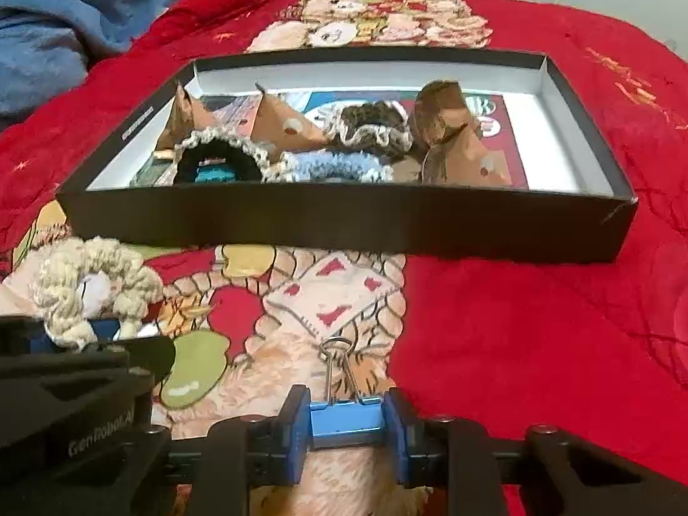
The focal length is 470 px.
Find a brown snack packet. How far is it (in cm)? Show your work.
Location: (280, 129)
Opposite edges: (265, 150), (296, 110)
Apparent span = √((296 − 265)² + (150 − 110)²) = 51 px
Actual span ≈ 3.1 cm
Depth = focal length × actual span ÷ apparent span = 470 × 3.1 ÷ 51 = 28.6 cm
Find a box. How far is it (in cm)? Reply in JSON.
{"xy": [574, 211], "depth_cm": 19.3}
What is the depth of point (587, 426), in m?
0.153
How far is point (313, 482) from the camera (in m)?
0.149
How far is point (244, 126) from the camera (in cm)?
33.4
